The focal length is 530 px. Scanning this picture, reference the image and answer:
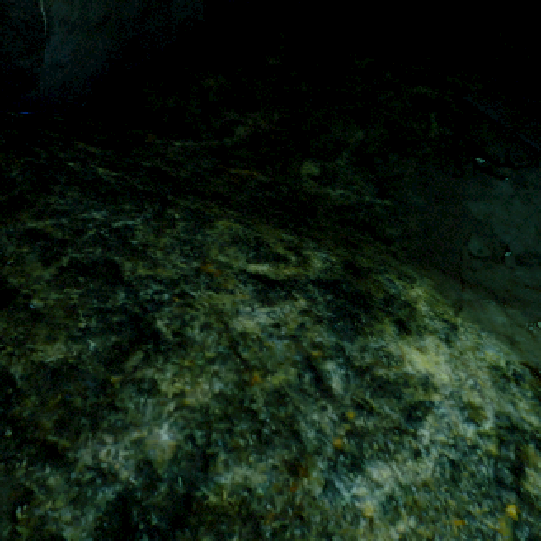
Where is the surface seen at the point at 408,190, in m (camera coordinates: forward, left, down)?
(3.88, -1.03, -0.61)

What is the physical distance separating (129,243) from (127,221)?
170 millimetres

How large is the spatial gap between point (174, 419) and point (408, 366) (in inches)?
41.1

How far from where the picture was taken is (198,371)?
2.12 metres

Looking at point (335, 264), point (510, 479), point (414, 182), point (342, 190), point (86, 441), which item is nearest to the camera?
point (86, 441)

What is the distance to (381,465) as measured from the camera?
2.05 metres

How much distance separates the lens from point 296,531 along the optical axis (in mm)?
1836

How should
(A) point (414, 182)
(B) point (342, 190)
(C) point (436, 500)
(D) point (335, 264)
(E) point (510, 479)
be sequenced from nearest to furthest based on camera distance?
(C) point (436, 500) → (E) point (510, 479) → (D) point (335, 264) → (B) point (342, 190) → (A) point (414, 182)

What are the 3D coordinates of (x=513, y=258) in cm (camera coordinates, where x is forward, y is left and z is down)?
(359, -165, -10)

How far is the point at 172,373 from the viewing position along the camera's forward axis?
82.3 inches

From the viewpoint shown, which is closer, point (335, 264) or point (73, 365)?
point (73, 365)

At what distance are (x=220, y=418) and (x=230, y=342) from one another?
1.08 ft

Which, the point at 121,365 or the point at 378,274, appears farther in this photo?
the point at 378,274

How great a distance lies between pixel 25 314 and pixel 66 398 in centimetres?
41

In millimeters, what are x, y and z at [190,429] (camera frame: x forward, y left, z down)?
(1966, 283, 546)

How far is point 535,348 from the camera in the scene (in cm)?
278

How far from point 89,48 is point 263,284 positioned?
2.02 meters

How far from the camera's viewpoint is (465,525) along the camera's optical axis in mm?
1996

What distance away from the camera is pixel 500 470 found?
218 centimetres

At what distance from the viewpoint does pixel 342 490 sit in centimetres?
195

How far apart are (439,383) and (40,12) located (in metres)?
2.72

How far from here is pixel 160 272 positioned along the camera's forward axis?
241cm
